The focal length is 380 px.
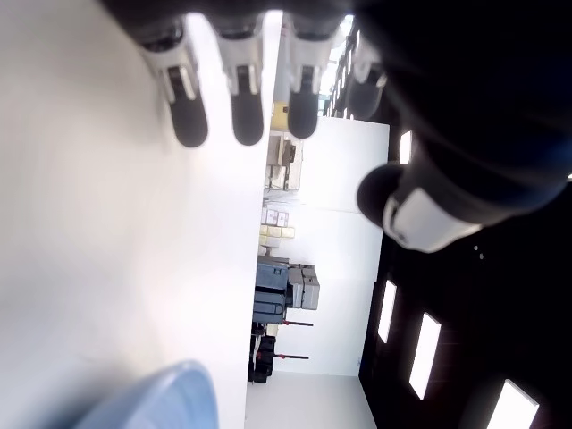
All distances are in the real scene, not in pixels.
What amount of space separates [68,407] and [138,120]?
77 millimetres

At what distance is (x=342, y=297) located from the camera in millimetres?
4173

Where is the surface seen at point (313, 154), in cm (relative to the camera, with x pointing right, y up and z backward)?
(30.6, 72.9, -400.2)

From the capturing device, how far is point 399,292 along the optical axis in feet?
12.228

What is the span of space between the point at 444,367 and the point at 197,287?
3.033 metres

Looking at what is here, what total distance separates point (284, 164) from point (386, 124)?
1.218 meters

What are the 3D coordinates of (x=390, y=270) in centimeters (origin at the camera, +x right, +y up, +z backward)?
(113.5, -52.6, -390.4)

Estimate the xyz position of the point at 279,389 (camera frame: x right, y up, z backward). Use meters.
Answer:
(-0.066, -1.950, -4.017)

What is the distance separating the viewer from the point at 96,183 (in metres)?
0.077

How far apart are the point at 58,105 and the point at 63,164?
1.2 centimetres

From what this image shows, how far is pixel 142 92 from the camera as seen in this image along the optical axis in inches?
3.57

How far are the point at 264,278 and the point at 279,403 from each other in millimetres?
1479

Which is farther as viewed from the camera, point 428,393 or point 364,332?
point 364,332

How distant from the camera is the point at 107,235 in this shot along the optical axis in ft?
0.280

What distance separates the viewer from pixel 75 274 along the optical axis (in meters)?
0.071

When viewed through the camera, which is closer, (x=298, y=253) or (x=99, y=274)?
(x=99, y=274)

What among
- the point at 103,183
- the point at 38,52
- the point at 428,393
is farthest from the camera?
the point at 428,393

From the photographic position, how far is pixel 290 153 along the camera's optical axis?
12.132ft

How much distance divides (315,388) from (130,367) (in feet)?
14.456

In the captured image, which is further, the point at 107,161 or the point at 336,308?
the point at 336,308

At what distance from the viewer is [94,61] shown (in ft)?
0.216

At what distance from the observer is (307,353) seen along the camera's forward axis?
4330mm

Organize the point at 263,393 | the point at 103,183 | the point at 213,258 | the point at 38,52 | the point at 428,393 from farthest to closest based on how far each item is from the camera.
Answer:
the point at 263,393
the point at 428,393
the point at 213,258
the point at 103,183
the point at 38,52
